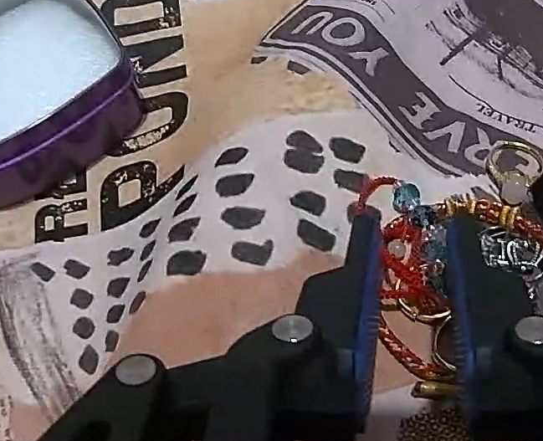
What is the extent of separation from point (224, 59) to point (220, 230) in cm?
9.7

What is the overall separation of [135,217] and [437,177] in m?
0.103

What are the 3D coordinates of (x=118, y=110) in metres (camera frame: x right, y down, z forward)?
(-0.061, -0.039, 0.191)

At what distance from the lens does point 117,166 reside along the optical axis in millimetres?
197

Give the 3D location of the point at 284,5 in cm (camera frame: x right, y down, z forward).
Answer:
(0.3, -9.3, 21.1)

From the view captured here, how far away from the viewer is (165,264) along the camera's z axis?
0.141m

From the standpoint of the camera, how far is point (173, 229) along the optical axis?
0.148m

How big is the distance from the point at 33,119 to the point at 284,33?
0.105 meters

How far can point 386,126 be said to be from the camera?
161 millimetres

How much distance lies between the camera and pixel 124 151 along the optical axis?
0.201 meters

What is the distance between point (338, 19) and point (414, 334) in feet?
0.386

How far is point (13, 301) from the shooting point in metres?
0.167

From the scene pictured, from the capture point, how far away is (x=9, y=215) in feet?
0.614

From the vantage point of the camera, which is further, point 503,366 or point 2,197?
point 2,197

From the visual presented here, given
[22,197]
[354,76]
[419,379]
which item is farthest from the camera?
[22,197]

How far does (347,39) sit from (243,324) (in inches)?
4.17

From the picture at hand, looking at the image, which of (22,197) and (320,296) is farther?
(22,197)

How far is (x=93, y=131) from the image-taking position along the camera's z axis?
18.9cm

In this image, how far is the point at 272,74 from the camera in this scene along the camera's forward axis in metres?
0.172

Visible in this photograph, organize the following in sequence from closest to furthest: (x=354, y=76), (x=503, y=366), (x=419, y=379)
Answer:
(x=503, y=366) → (x=419, y=379) → (x=354, y=76)

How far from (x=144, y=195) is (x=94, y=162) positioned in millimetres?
33

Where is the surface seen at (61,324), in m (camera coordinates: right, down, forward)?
(-0.073, 0.038, 0.164)
